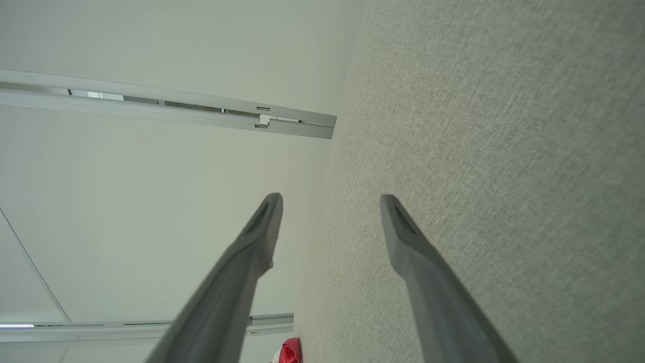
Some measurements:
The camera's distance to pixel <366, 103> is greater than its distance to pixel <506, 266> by 16.5 cm.
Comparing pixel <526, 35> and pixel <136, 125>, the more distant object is pixel <136, 125>.
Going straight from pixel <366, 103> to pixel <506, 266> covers 21.4 cm.
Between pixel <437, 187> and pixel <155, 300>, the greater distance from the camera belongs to pixel <155, 300>.
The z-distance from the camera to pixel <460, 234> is 14.4 cm.
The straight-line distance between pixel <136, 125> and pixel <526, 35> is 65.2 cm.
